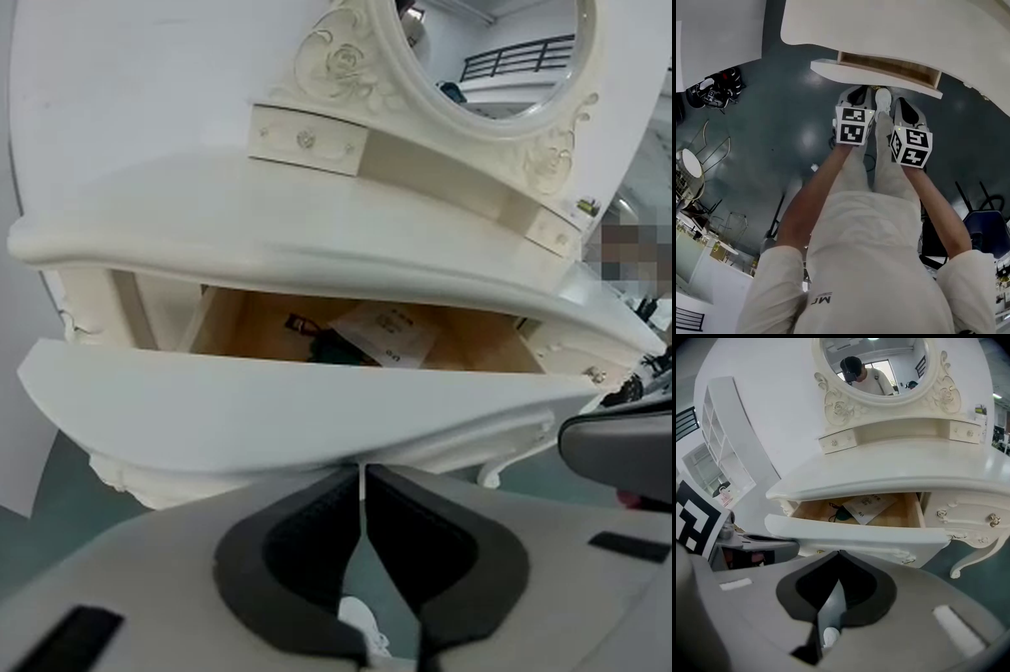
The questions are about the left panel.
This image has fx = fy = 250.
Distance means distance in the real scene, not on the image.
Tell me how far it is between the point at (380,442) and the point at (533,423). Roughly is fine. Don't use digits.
Thirteen centimetres.

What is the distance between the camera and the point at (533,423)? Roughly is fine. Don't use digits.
Fifteen centimetres.

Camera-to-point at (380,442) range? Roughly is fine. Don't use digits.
Eleven centimetres.

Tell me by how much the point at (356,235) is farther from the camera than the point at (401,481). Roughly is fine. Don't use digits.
Eight centimetres.

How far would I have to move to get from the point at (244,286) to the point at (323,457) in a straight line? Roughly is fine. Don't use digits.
Ten centimetres.

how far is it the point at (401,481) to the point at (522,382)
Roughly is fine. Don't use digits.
Twelve centimetres.

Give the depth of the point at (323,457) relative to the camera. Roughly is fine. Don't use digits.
Ten centimetres.

